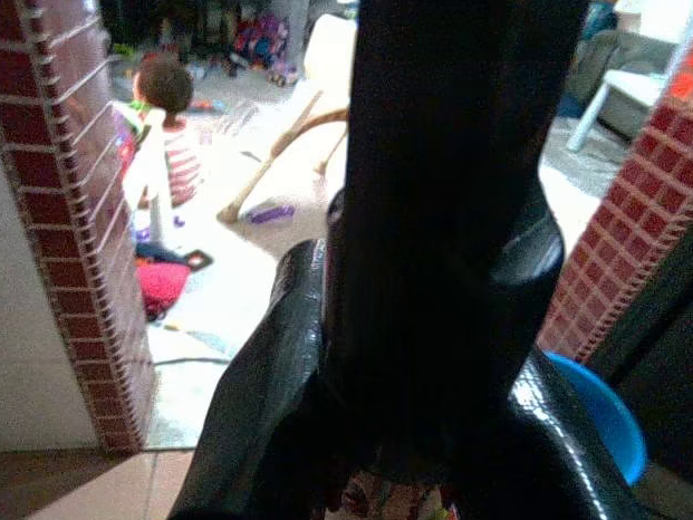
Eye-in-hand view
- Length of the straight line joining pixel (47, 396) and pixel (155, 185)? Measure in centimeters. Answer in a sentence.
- The 3D distance between pixel (47, 396) and pixel (155, 185) comes to 54 cm.
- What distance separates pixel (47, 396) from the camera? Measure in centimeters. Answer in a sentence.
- Measured from the camera, pixel (47, 396) is 78 cm away.
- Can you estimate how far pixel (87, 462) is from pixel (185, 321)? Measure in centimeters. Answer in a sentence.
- distance from pixel (185, 321) to pixel (87, 462) is roughly 38 cm
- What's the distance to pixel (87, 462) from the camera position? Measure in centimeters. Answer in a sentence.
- Pixel (87, 462) appears at a camera distance of 87 cm.
